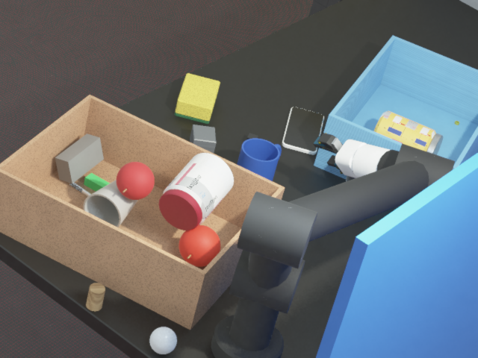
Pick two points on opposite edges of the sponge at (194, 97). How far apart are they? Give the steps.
Real size ≈ 7.0 cm
Endpoints: (180, 94), (214, 103)
Apparent size = √((214 − 180)² + (103 − 94)²) = 35 px
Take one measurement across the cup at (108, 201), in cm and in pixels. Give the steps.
Real size ≈ 6.7 cm
Endpoints: (96, 192), (127, 215)
Apparent size = √((127 − 96)² + (215 − 192)²) = 39 px
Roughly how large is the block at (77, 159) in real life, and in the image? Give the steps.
Real size ≈ 9.7 cm
Endpoints: (58, 174), (100, 142)
Apparent size = √((100 − 58)² + (174 − 142)²) = 53 px
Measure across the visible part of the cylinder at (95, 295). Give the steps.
Real size ≈ 4.5 cm
Endpoints: (93, 310), (98, 283)
Apparent size = √((98 − 93)² + (310 − 283)²) = 27 px
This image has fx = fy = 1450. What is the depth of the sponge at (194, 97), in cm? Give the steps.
Distance = focal length × real size / apparent size = 1450 × 7.0 / 35 = 290.0 cm
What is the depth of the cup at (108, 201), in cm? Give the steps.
Distance = focal length × real size / apparent size = 1450 × 6.7 / 39 = 249.1 cm
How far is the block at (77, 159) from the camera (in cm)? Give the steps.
Distance = focal length × real size / apparent size = 1450 × 9.7 / 53 = 265.4 cm
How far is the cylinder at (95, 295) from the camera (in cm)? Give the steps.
Distance = focal length × real size / apparent size = 1450 × 4.5 / 27 = 241.7 cm
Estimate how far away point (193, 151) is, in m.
2.554
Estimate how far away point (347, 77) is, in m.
3.086
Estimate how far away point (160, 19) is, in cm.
485.8
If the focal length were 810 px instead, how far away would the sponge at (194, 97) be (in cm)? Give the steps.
Distance = focal length × real size / apparent size = 810 × 7.0 / 35 = 162.0 cm
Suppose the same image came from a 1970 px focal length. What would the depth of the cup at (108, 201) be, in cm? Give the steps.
Distance = focal length × real size / apparent size = 1970 × 6.7 / 39 = 338.4 cm
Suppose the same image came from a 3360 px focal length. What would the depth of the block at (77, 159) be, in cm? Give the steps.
Distance = focal length × real size / apparent size = 3360 × 9.7 / 53 = 614.9 cm
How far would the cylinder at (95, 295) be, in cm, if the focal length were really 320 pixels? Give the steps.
Distance = focal length × real size / apparent size = 320 × 4.5 / 27 = 53.3 cm
